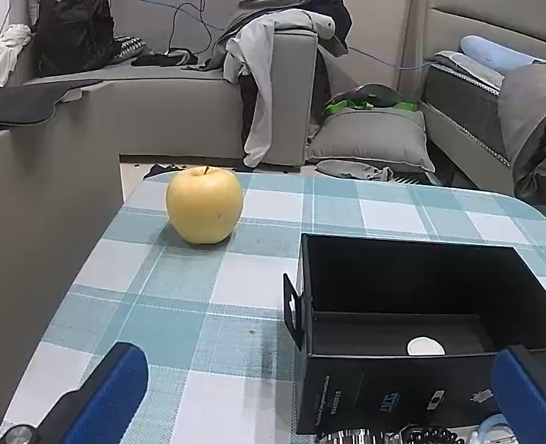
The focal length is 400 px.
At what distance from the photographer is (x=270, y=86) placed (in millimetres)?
1284

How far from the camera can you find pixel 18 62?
4.246 feet

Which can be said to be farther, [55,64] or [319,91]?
[319,91]

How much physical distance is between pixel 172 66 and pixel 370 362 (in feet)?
4.900

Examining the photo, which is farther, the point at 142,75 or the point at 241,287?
the point at 142,75

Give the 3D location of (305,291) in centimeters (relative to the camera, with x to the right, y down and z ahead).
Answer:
(1.9, 4.0, 23.3)

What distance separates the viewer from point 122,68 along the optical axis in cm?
144.6

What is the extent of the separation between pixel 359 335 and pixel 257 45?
1.143 meters

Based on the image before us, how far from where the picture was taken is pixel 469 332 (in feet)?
0.987

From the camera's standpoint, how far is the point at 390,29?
5.998 ft

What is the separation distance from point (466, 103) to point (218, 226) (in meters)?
1.309

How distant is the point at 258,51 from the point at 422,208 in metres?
0.935

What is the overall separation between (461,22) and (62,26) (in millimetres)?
1786

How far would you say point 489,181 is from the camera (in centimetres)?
113.4

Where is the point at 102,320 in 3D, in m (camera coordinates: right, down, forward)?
(-0.138, 0.077, 0.296)

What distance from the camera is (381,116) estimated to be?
5.165 feet

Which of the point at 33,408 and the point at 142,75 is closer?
the point at 33,408

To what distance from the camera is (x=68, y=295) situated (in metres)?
0.319

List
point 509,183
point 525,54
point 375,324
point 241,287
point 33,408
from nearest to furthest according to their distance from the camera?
point 33,408
point 375,324
point 241,287
point 509,183
point 525,54

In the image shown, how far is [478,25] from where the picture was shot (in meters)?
1.653

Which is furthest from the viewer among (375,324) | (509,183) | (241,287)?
(509,183)

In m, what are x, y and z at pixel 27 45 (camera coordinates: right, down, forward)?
(-1.007, -0.709, 1.301)

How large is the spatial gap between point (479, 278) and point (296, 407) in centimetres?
18.7
